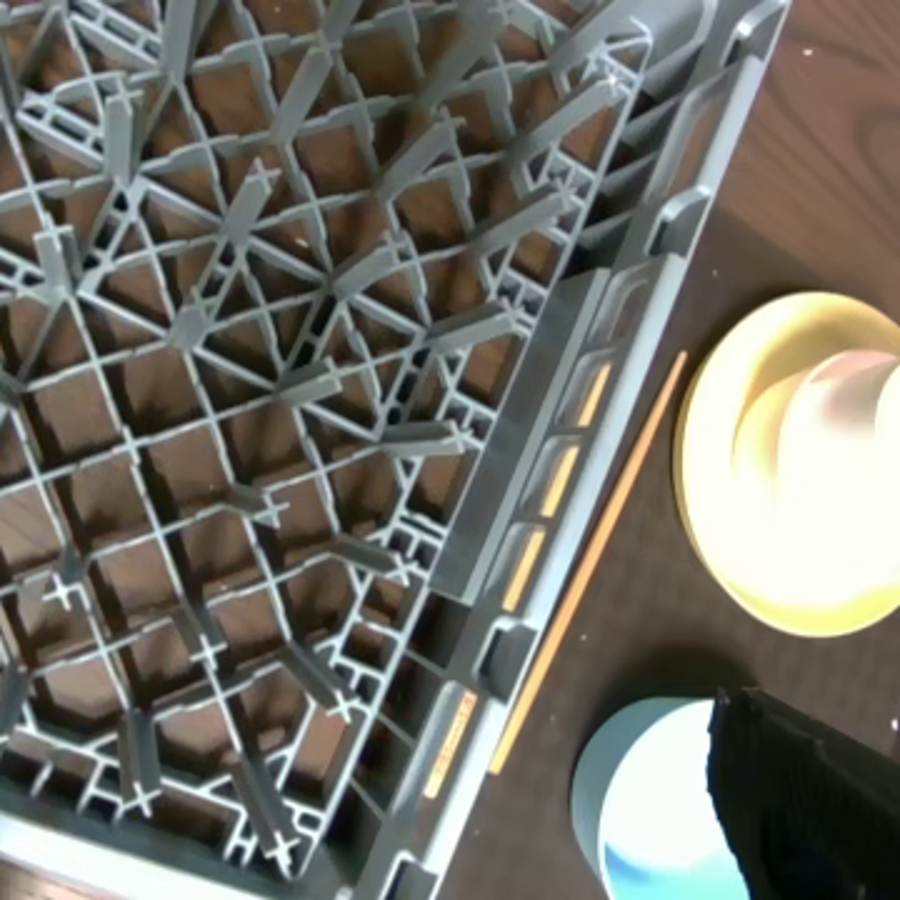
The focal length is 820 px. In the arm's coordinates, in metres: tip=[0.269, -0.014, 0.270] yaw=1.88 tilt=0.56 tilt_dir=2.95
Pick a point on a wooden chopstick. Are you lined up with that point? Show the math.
Wooden chopstick: pixel (666, 391)
Going straight down, the gripper lands at: (153, 544)
Offset right in the picture ≈ 0.265 m
Offset up in the picture ≈ 0.077 m
Picture right, in the arm's axes = (cos(yaw), sin(yaw)) = (cos(1.88), sin(1.88)) = (-0.304, 0.953)
Picture up, in the arm's axes = (-sin(yaw), cos(yaw)) = (-0.953, -0.304)
Move = offset right × picture right + offset up × picture up = 0.265 × (-0.304, 0.953) + 0.077 × (-0.953, -0.304) = (-0.154, 0.229) m
Target = tip + move = (0.269, -0.014) + (-0.154, 0.229) = (0.115, 0.215) m
Length of the move = √((-0.154)² + 0.229²) = 0.276 m
Lined up (within 0.02 m)? 0.276 ≥ 0.02, so no
